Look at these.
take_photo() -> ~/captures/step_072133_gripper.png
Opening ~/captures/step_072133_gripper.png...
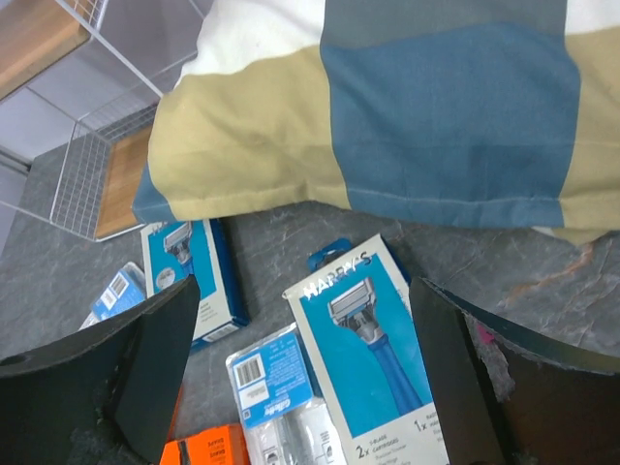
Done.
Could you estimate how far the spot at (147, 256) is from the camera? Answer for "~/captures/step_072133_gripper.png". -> 19.5 inches
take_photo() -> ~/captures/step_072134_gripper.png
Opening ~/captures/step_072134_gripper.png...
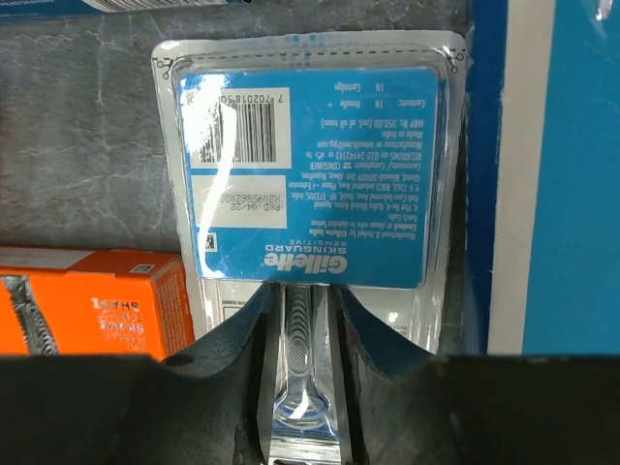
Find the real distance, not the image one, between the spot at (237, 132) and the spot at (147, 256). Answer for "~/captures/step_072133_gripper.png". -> 10.3 inches
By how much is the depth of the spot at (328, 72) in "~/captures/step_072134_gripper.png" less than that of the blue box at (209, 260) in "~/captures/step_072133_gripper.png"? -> 13.2 inches
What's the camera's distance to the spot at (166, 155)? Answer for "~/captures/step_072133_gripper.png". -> 13.8 inches
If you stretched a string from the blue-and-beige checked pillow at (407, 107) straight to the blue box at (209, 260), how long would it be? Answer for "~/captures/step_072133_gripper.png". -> 11.4 inches
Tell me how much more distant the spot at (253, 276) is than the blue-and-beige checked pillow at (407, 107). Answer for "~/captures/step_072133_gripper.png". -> 7.6 inches
